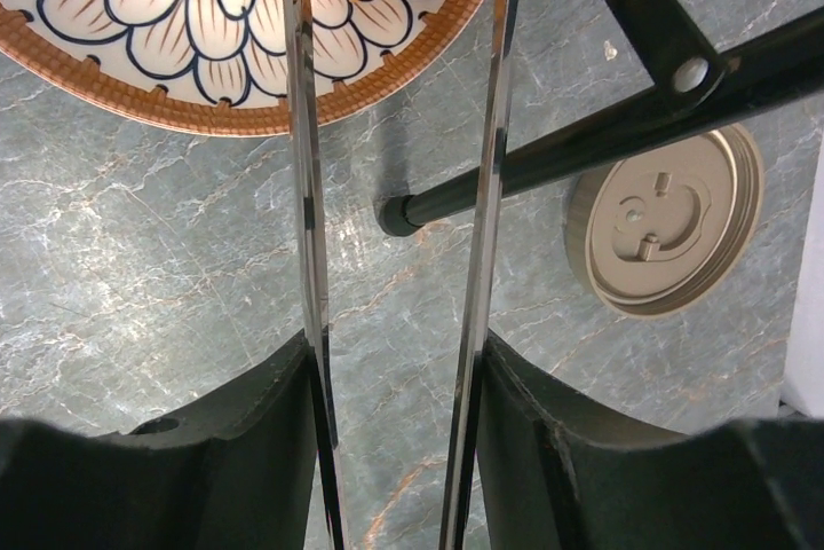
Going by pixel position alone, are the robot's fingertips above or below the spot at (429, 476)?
above
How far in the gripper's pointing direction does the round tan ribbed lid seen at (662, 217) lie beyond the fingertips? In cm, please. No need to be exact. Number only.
12
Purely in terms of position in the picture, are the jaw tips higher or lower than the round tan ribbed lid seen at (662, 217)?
lower
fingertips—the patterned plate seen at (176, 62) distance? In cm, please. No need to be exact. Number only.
13
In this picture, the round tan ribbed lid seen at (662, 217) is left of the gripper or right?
right
